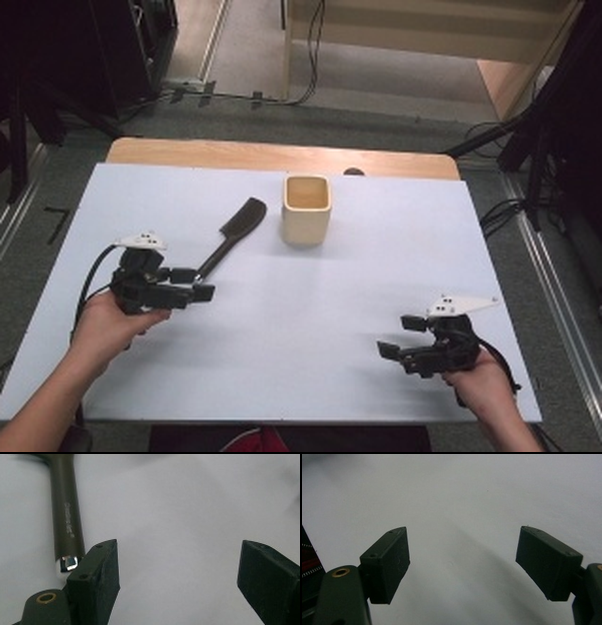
| spatial distance the spot at pixel column 69, row 595 to the dark brush at column 63, row 508 | 96 mm. |
| the dark brush at column 63, row 508 observed depth | 154 mm. |
| distance between the spot at pixel column 30, row 457 and the spot at pixel column 283, row 616 | 207 mm. |
| the spot at pixel column 85, row 466 camera depth | 203 mm. |
| the spot at pixel column 264, row 486 to the spot at pixel column 71, row 535 straight line | 277 mm. |
| Distance (the spot at pixel column 85, row 466, the spot at pixel column 146, row 576) | 115 mm. |
| distance to the spot at pixel column 146, row 576 minus distance to the spot at pixel column 69, row 595 | 98 mm. |
